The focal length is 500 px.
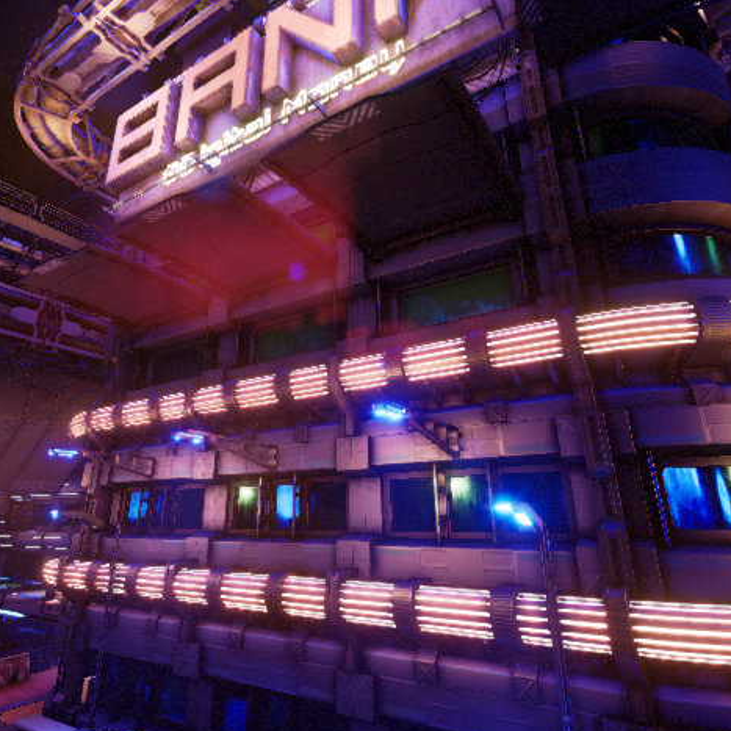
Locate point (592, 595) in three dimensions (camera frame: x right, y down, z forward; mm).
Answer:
(3739, 3763, 8830)

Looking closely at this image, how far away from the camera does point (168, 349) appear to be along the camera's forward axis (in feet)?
57.7

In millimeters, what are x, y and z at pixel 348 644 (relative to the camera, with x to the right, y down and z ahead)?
(-388, 5634, 10755)

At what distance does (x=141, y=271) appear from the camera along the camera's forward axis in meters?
14.1

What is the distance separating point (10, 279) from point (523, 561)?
84.2 feet

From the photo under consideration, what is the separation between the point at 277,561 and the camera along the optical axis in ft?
40.8

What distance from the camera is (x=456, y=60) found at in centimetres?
1206

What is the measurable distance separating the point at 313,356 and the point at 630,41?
415 inches

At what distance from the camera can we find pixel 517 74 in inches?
461

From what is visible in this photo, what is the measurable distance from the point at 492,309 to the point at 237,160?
9630 millimetres

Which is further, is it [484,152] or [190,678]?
[190,678]

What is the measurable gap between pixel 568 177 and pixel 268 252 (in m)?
7.52

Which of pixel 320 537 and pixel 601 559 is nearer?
pixel 601 559

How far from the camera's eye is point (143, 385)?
17755mm

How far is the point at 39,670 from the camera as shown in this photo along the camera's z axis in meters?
21.4

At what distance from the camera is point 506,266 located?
38.7ft

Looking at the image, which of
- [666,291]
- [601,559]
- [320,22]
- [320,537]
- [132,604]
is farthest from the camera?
[132,604]

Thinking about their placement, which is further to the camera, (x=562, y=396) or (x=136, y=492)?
(x=136, y=492)

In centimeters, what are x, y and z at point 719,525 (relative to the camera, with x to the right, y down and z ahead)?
(600, 266, 906)

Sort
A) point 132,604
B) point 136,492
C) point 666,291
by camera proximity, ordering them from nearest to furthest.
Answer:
1. point 666,291
2. point 132,604
3. point 136,492

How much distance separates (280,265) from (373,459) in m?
5.97

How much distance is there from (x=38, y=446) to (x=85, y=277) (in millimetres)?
17985

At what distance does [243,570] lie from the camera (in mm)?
12748
